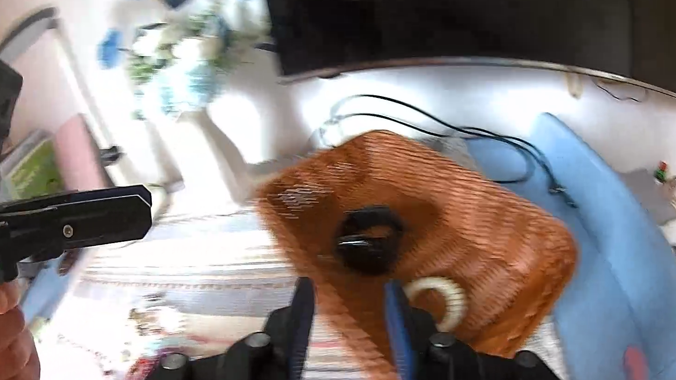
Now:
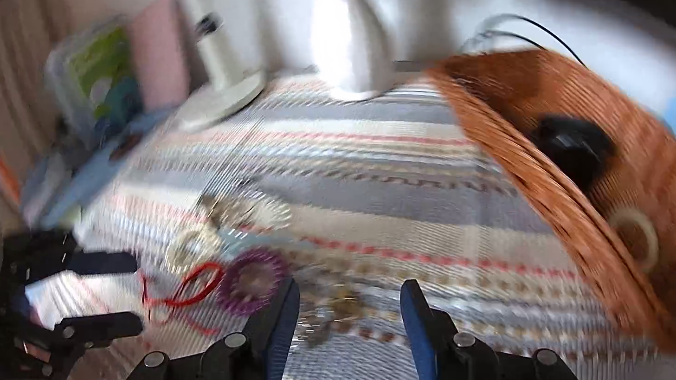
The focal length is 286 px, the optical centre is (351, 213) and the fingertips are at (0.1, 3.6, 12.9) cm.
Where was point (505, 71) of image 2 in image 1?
[331, 168]
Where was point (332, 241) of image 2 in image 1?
[212, 339]
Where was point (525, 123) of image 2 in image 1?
[337, 220]
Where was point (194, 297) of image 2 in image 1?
out of view
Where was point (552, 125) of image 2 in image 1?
[357, 218]
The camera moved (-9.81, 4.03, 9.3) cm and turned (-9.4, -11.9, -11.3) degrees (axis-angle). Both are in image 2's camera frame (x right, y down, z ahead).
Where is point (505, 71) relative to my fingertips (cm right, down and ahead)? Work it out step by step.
Same point in image 1: (331, 168)
Lens distortion: too large to triangulate
Depth by eye ≈ 23.7 cm
Right of the camera ≈ 16.0 cm
Down from the camera ≈ -14.7 cm
From the fingertips = (right, down, depth) - fingertips = (16.0, -14.7, 23.7) - (0.1, 3.6, 12.9) = (15.9, -18.3, 10.8) cm
Would the fingertips close on that exact spot? no
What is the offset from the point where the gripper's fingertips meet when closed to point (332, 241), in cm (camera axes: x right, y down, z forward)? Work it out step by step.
Same point in image 1: (212, 339)
Lens distortion: too large to triangulate
Depth by eye ≈ 20.3 cm
Right of the camera = (x - centre x) * depth / focal length = (332 - 351) * 20.3 / 286 = -1.3 cm
Down from the camera = (y - centre y) * depth / focal length = (241 - 213) * 20.3 / 286 = 2.0 cm
From the fingertips = (right, down, depth) - fingertips = (-1.3, 2.0, 20.3) - (0.1, 3.6, 12.9) = (-1.4, -1.6, 7.4) cm
Would the fingertips close on that exact spot? no
